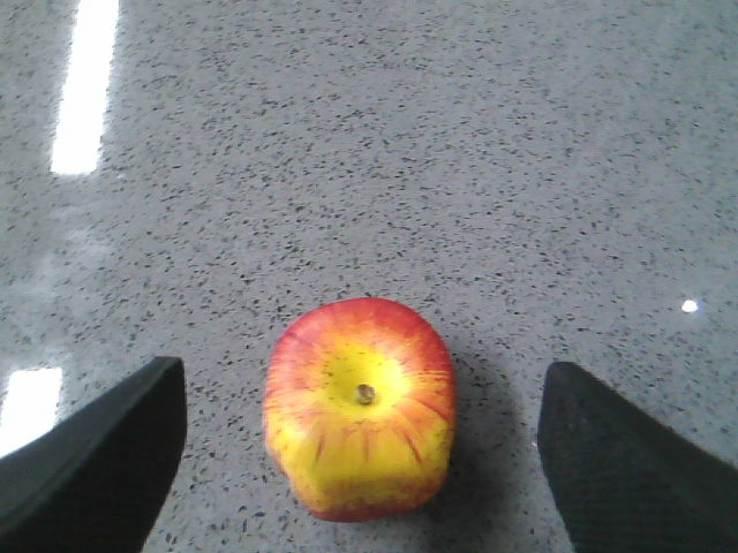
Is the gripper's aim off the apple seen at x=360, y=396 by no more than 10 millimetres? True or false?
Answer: false
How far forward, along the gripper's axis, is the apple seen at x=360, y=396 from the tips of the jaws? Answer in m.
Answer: About 0.046 metres.
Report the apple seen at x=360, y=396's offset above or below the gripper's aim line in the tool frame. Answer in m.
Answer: Down: 0.031 metres.
